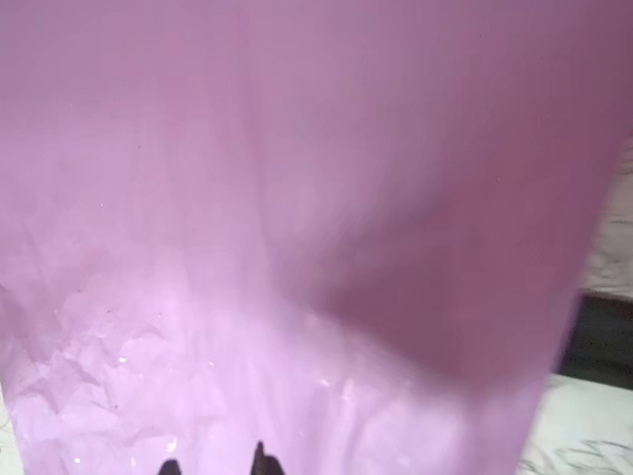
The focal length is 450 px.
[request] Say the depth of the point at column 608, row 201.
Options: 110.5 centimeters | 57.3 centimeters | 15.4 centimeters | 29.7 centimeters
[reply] 15.4 centimeters
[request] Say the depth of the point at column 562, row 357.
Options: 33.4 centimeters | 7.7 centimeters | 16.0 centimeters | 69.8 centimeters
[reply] 16.0 centimeters
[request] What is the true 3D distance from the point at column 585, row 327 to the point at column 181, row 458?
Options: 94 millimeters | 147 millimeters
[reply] 147 millimeters
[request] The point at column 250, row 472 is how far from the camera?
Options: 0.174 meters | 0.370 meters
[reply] 0.174 meters
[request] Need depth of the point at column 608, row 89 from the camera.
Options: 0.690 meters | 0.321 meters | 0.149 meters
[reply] 0.149 meters
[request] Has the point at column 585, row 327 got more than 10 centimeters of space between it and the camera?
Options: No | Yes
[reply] Yes
